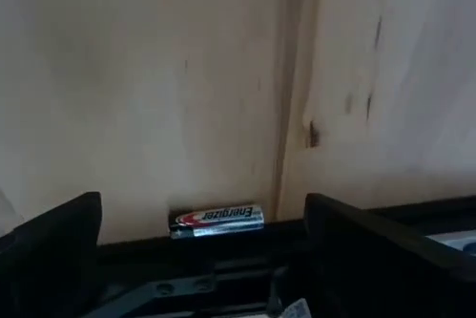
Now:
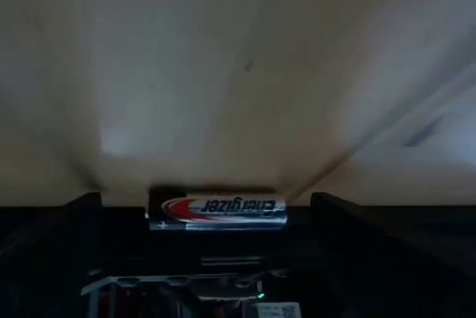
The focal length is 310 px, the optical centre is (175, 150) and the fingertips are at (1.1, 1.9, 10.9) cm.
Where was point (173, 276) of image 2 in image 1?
[198, 278]
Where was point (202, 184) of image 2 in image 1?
[204, 206]
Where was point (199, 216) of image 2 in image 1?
[201, 223]
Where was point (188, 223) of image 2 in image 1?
[194, 229]
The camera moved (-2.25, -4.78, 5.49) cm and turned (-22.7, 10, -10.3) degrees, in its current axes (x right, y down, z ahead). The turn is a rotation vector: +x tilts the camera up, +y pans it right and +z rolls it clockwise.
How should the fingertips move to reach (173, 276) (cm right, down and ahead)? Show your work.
Match in image 1: (198, 278)
Lens distortion: small
Without the rotation = (198, 278) rotated by (22.7, -10, 10.3) degrees = (133, 146)
Shift in y = 146 − 276 = -130 px
Pixels from centre = 146 − 150 = -4 px
Depth = (focal length × move down − pixels from centre × move ahead) / shift = (310 × (-4.78) − (-4) × 5.49) / (-130) = (-1481.8 − (-21.96)) / (-130) = -1459.84 / (-130) = 11.2 cm
Right of the camera = (x − centre x) × depth / focal length = (173 − 175) × 11.2 / 310 = -0.1 cm
Down from the camera = (y − centre y) × depth / focal length = (276 − 150) × 11.2 / 310 = 4.6 cm
Offset = (right, down, depth) − fingertips = (-0.1, 4.6, 11.2) − (1.1, 1.9, 10.9) = (-1.2, 2.7, 0.3) cm
Would the fingertips close on that exact spot? no
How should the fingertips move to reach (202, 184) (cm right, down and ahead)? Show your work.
Match in image 1: (204, 206)
Lens distortion: small
Without the rotation = (204, 206) rotated by (22.7, -10, 10.3) degrees = (150, 81)
Shift in y = 81 − 184 = -103 px
Pixels from centre = 81 − 150 = -69 px
Depth = (focal length × move down − pixels from centre × move ahead) / shift = (310 × (-4.78) − (-69) × 5.49) / (-103) = (-1481.8 − (-378.81)) / (-103) = -1102.99 / (-103) = 10.7 cm
Right of the camera = (x − centre x) × depth / focal length = (202 − 175) × 10.7 / 310 = 0.9 cm
Down from the camera = (y − centre y) × depth / focal length = (184 − 150) × 10.7 / 310 = 1.2 cm
Offset = (right, down, depth) − fingertips = (0.9, 1.2, 10.7) − (1.1, 1.9, 10.9) = (-0.2, -0.7, -0.2) cm
Would the fingertips close on that exact spot? yes
